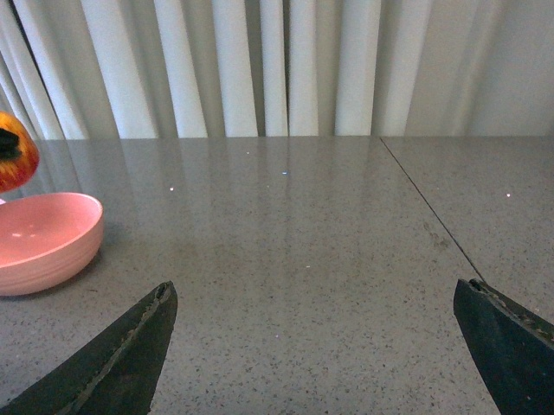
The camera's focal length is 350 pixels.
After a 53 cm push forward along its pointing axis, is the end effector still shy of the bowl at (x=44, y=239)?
no
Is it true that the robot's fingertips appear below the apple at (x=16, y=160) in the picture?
Yes.
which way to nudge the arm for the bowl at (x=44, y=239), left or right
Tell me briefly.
The answer is left.
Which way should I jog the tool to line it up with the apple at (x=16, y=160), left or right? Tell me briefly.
Left, no doubt.
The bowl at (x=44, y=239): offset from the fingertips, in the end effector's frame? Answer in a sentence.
It's 27.2 cm to the left, 15.0 cm down and 24.2 cm forward in the gripper's frame.
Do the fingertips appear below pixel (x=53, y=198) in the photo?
Yes.
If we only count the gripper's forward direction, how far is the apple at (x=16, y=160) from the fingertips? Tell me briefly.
About 22.5 cm along the axis.
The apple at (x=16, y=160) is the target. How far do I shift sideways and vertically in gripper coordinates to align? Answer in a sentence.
Move the gripper 25.3 cm to the left and 4.9 cm down.
